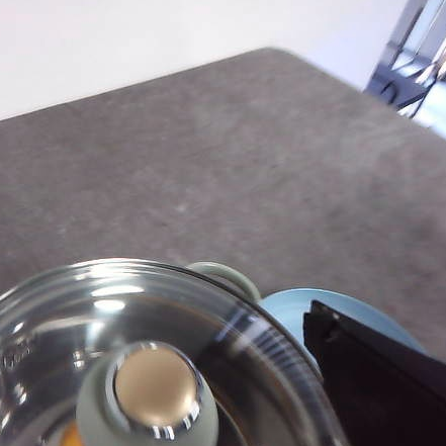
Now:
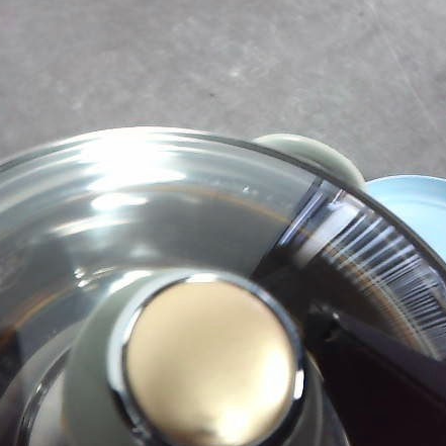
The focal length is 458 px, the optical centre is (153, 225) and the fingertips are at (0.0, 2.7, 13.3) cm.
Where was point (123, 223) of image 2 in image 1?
[106, 320]
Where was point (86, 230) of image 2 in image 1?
[81, 323]
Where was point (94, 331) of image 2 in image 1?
[95, 376]
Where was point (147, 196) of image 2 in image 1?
[121, 302]
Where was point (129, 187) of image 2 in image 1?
[110, 296]
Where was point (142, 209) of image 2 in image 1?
[118, 311]
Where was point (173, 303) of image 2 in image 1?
[139, 357]
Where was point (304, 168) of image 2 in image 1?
[216, 286]
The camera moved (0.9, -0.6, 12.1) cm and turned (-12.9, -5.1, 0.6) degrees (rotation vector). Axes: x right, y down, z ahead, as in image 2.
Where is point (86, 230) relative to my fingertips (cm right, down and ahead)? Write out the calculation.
Same point in image 1: (81, 323)
Lens distortion: small
With the camera's turn undone = (81, 323) rotated by (12.9, 5.1, -0.6) degrees = (124, 218)
Shift in x = 124 − 86 = 38 px
Pixels from centre = 124 − 153 = -29 px
Depth = (focal length × move right − pixels from centre × move ahead) ÷ shift = (458 × 0.9 − (-29) × 12.1) ÷ 38 = (412.2 − (-350.9)) ÷ 38 = 763.1 ÷ 38 = 20.1 cm
Right of the camera = (x − centre x) × depth ÷ focal length = (86 − 153) × 20.1 ÷ 458 = -2.9 cm
Down from the camera = (y − centre y) × depth ÷ focal length = (230 − 225) × 20.1 ÷ 458 = 0.2 cm
Offset = (right, down, depth) − fingertips = (-2.9, 0.2, 20.1) − (0.0, 2.7, 13.3) = (-2.9, -2.5, 6.8) cm
Would closing now pinch that exact spot? no
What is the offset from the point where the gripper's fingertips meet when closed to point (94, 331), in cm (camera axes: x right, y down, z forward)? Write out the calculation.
Same point in image 1: (95, 376)
Lens distortion: small
With the camera's turn undone = (95, 376) rotated by (12.9, 5.1, -0.6) degrees = (139, 268)
Shift in y = 268 − 331 = -63 px
Pixels from centre = 268 − 225 = 43 px
Depth = (focal length × move down − pixels from centre × move ahead) ÷ shift = (458 × (-0.6) − 43 × 12.1) ÷ (-63) = (-274.8 − 520.3) ÷ (-63) = -795.1 ÷ (-63) = 12.6 cm
Right of the camera = (x − centre x) × depth ÷ focal length = (94 − 153) × 12.6 ÷ 458 = -1.6 cm
Down from the camera = (y − centre y) × depth ÷ focal length = (331 − 225) × 12.6 ÷ 458 = 2.9 cm
Offset = (right, down, depth) − fingertips = (-1.6, 2.9, 12.6) − (0.0, 2.7, 13.3) = (-1.6, 0.2, -0.7) cm
Would closing now pinch that exact spot? yes
